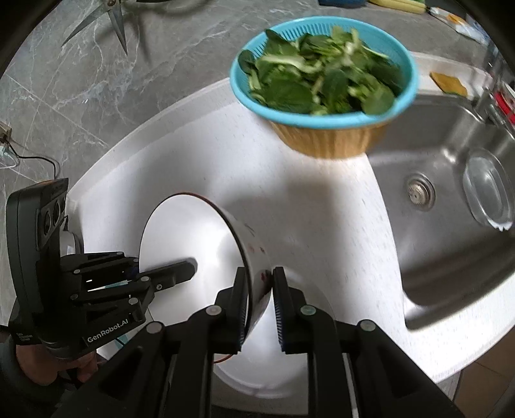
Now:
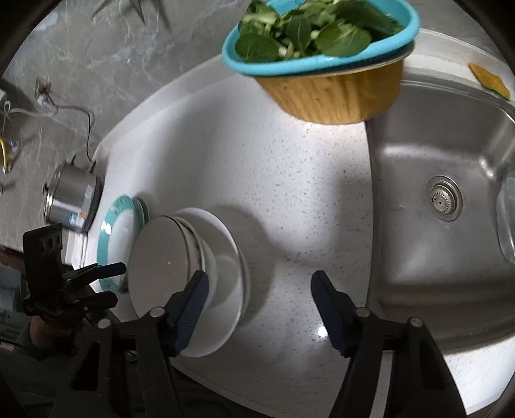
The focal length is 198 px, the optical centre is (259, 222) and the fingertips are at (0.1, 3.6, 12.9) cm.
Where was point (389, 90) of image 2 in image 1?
[389, 126]
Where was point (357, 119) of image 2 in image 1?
[361, 153]
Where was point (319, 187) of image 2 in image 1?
[347, 219]
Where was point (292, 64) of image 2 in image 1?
[333, 119]
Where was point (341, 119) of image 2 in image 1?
[351, 155]
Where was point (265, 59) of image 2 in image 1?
[294, 105]
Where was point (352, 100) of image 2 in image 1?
[365, 141]
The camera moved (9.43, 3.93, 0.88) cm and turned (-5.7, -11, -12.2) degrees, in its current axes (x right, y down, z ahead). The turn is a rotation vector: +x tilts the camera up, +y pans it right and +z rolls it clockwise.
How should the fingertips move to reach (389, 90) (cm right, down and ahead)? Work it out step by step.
Same point in image 1: (389, 126)
Lens distortion: too large to triangulate
Depth by eye ≈ 14.4 cm
Right of the camera ≈ 14.3 cm
Down from the camera ≈ -14.5 cm
From the fingertips = (right, down, depth) - fingertips = (14.3, -14.5, 14.4) - (0.1, 3.6, 12.9) = (14.2, -18.1, 1.5) cm
Between the fingers? no
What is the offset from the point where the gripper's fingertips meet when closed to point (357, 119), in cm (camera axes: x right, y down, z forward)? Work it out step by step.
Same point in image 1: (361, 153)
Lens distortion: too large to triangulate
Depth by eye ≈ 19.0 cm
Right of the camera ≈ 11.6 cm
Down from the camera ≈ -12.3 cm
From the fingertips = (right, down, depth) - fingertips = (11.6, -12.3, 19.0) - (0.1, 3.6, 12.9) = (11.5, -15.9, 6.1) cm
Between the fingers? no
